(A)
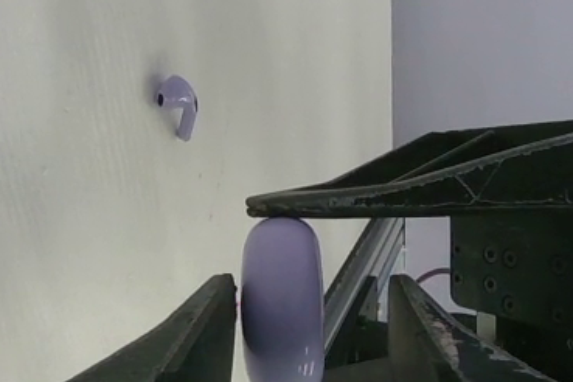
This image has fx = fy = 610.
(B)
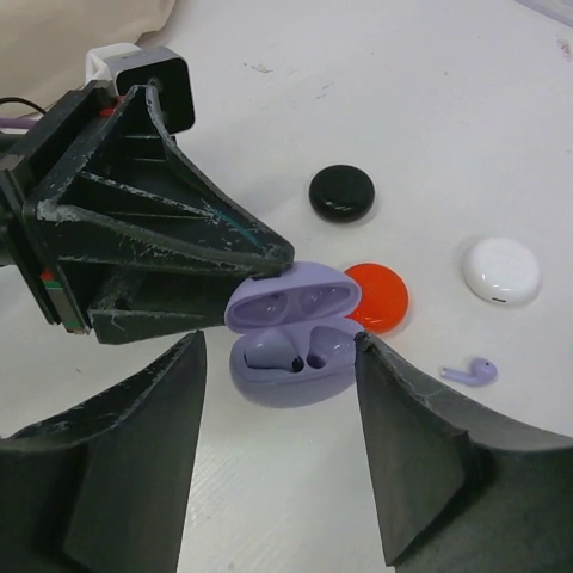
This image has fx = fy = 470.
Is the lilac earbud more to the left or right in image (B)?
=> right
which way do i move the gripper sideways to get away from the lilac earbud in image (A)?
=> right
